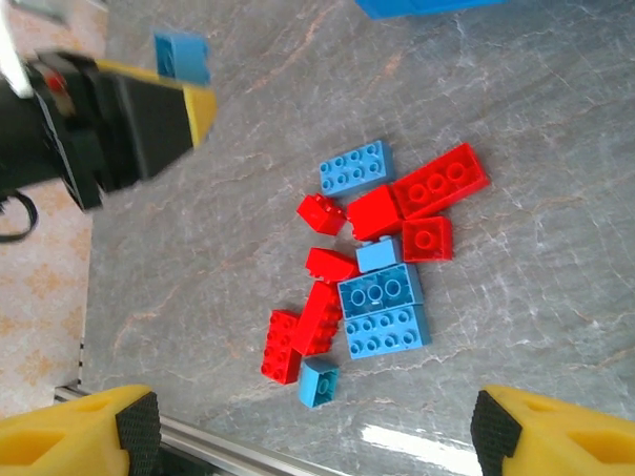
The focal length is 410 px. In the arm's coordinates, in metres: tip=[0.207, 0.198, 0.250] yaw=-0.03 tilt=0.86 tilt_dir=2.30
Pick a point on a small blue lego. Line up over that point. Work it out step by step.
Small blue lego: pixel (364, 168)
Going straight down, the gripper lands at: (531, 336)
Gap right in the image: about -0.115 m
Gap up in the image: about 0.135 m
Image right, in the arm's axes = (cos(yaw), sin(yaw)) = (cos(-0.03), sin(-0.03)) = (1.000, -0.030)
Image up, in the arm's axes = (-sin(yaw), cos(yaw)) = (0.030, 1.000)
Move = gap right * image right + gap up * image up = -0.115 * (1.000, -0.030) + 0.135 * (0.030, 1.000) = (-0.111, 0.138) m
New position = tip + move = (0.207, 0.198) + (-0.111, 0.138) = (0.096, 0.336) m
Distance to move = sqrt((-0.111)^2 + 0.138^2) = 0.177 m
Lined up before the move (within 0.02 m)? 0.177 >= 0.02, so no
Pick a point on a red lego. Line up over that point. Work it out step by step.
Red lego: pixel (454, 176)
Going straight down, the gripper lands at: (531, 336)
Gap right in the image: about -0.040 m
Gap up in the image: about 0.115 m
Image right, in the arm's axes = (cos(yaw), sin(yaw)) = (cos(-0.03), sin(-0.03)) = (1.000, -0.030)
Image up, in the arm's axes = (-sin(yaw), cos(yaw)) = (0.030, 1.000)
Move = gap right * image right + gap up * image up = -0.040 * (1.000, -0.030) + 0.115 * (0.030, 1.000) = (-0.037, 0.116) m
New position = tip + move = (0.207, 0.198) + (-0.037, 0.116) = (0.170, 0.314) m
Distance to move = sqrt((-0.037)^2 + 0.116^2) = 0.122 m
Lined up before the move (within 0.02 m)? 0.122 >= 0.02, so no
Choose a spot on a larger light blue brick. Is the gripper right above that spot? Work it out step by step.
Larger light blue brick: pixel (389, 288)
Going straight down, the gripper lands at: (531, 336)
Gap right in the image: about -0.094 m
Gap up in the image: about 0.033 m
Image right, in the arm's axes = (cos(yaw), sin(yaw)) = (cos(-0.03), sin(-0.03)) = (1.000, -0.030)
Image up, in the arm's axes = (-sin(yaw), cos(yaw)) = (0.030, 1.000)
Move = gap right * image right + gap up * image up = -0.094 * (1.000, -0.030) + 0.033 * (0.030, 1.000) = (-0.093, 0.036) m
New position = tip + move = (0.207, 0.198) + (-0.093, 0.036) = (0.114, 0.234) m
Distance to move = sqrt((-0.093)^2 + 0.036^2) = 0.100 m
Lined up (within 0.02 m)? 0.100 >= 0.02, so no
